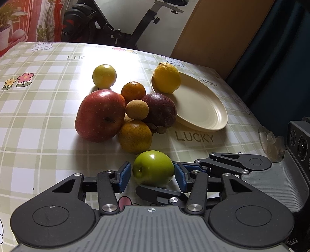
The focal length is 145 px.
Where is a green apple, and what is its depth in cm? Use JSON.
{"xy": [153, 168], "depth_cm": 13.4}
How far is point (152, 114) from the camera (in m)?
0.192
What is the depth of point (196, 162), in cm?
16.9
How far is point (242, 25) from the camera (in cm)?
43.7
